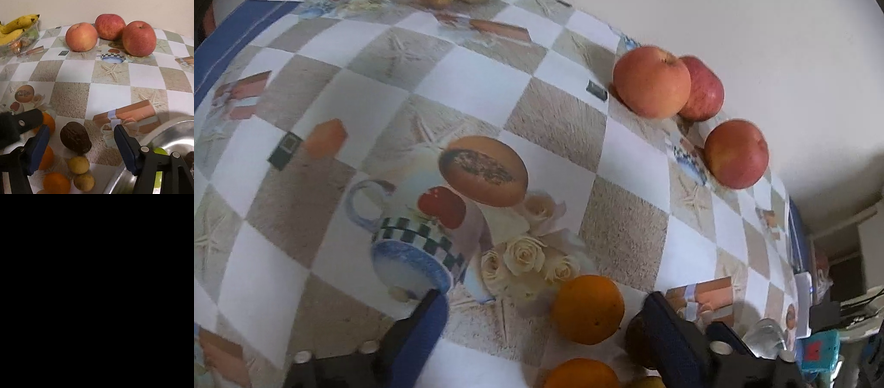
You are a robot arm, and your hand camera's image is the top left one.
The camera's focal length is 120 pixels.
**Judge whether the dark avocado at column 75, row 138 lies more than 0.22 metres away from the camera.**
no

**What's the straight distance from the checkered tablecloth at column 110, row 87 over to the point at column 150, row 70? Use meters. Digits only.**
0.091

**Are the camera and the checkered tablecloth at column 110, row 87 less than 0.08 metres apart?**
no

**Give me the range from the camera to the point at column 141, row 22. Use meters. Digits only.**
0.195

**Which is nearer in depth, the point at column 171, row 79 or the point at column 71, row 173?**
point at column 71, row 173

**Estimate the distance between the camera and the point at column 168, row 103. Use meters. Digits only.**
0.165

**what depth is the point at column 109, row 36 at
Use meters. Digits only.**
0.255

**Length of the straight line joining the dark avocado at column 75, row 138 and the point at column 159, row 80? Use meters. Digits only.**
0.170

